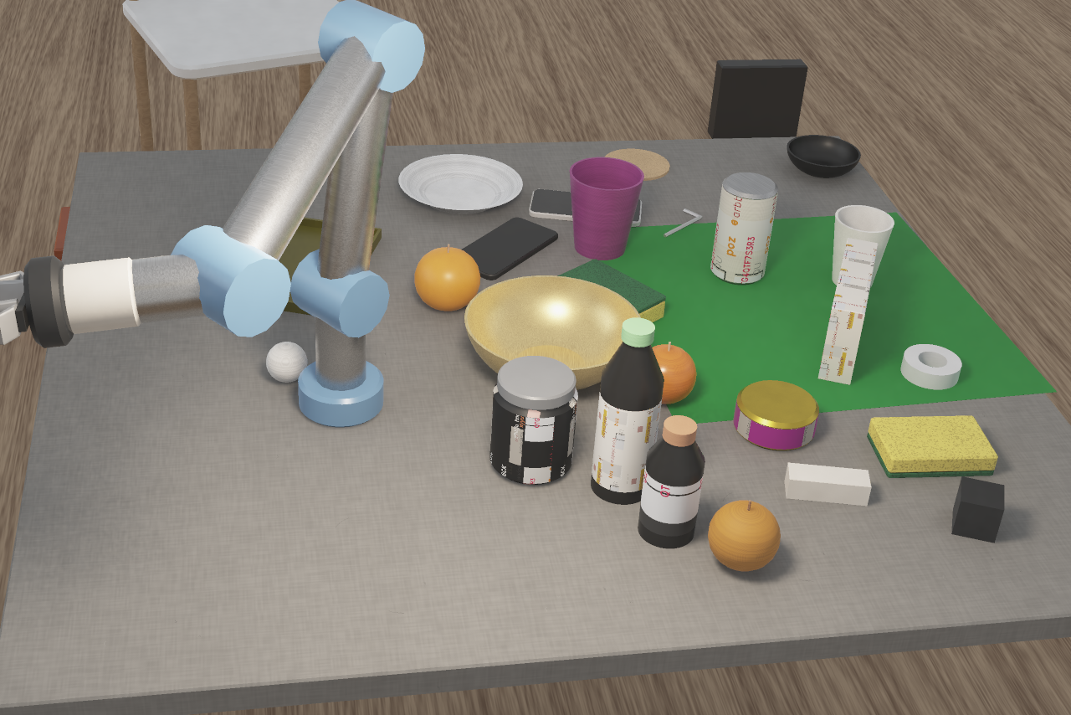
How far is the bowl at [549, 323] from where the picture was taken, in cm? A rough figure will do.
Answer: 168 centimetres
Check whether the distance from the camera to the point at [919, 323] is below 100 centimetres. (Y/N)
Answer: N
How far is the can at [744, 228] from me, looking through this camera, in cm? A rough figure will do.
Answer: 176 centimetres
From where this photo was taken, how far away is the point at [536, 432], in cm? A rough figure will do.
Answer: 142 centimetres
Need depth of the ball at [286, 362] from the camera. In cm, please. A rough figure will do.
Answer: 155 centimetres
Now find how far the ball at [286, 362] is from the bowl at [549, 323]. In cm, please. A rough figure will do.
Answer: 30 centimetres
